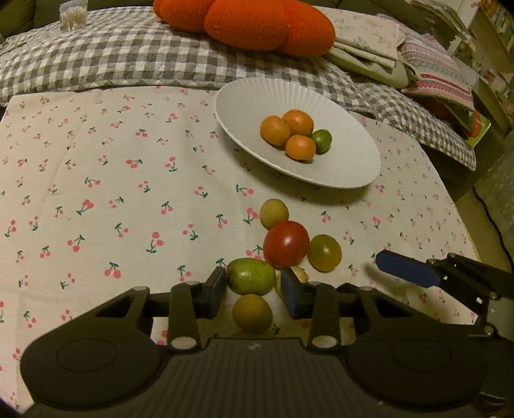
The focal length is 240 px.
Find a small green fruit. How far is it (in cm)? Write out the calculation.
Pixel: (322, 140)
Opposite edges: (318, 129), (326, 152)
Size in pixels = √((326 − 318)² + (152 − 129)²) = 24 px
Physical size ≈ 3.0 cm
Distance from the camera = focal length × physical size ÷ size in pixels = 240 × 3.0 ÷ 24 = 30.0 cm
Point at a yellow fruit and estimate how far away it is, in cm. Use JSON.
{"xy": [252, 313], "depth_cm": 14.7}
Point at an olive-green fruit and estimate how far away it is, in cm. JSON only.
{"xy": [325, 252], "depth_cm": 19.3}
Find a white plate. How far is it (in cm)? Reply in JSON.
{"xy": [347, 161], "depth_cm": 27.7}
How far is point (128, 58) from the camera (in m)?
0.263
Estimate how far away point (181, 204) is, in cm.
20.1
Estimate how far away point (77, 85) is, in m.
0.247
